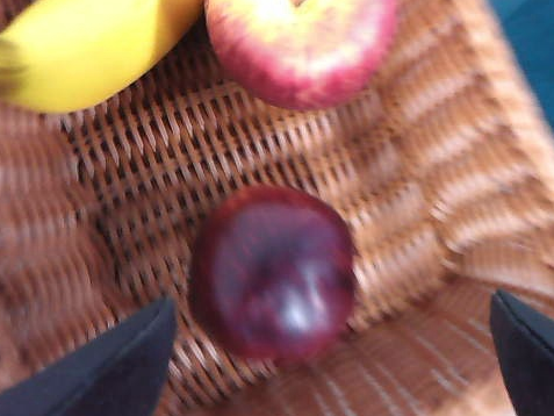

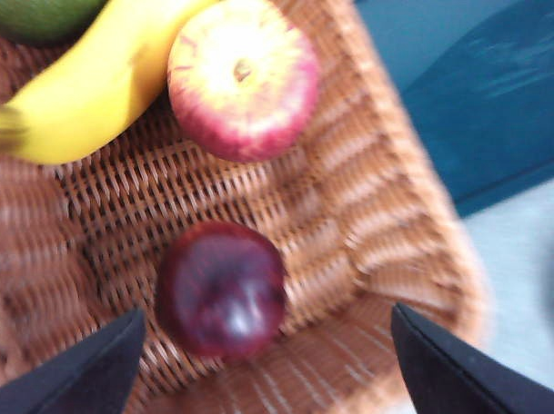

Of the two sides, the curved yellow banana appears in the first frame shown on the left.
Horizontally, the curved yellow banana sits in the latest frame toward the left.
